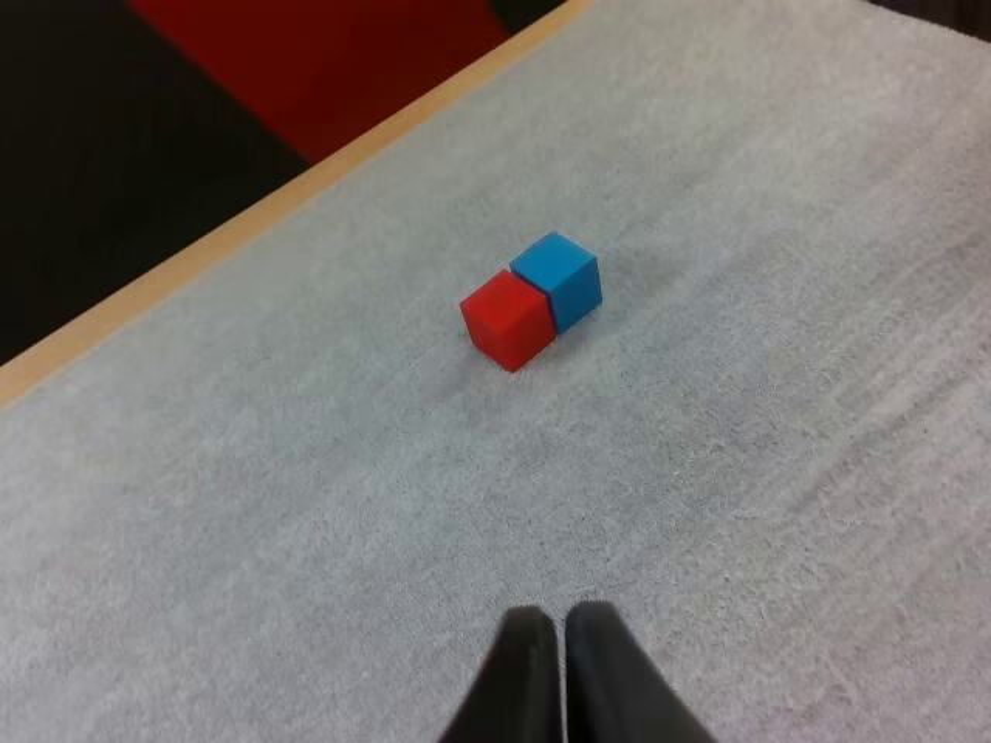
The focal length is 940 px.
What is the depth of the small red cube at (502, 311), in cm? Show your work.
Real size ≈ 5.1 cm
Opposite edges: (481, 287), (537, 352)
Size in the image = √((537 − 481)² + (352 − 287)²) = 86 px
Depth = focal length × real size / size in the image = 940 × 5.1 / 86 = 55.7 cm
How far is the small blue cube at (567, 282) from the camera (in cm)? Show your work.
Real size ≈ 5.4 cm
Opposite edges: (537, 241), (589, 312)
Size in the image = √((589 − 537)² + (312 − 241)²) = 88 px
Depth = focal length × real size / size in the image = 940 × 5.4 / 88 = 57.7 cm
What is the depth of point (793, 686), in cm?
42.4
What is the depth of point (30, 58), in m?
0.849
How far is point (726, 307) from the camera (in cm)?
57.4
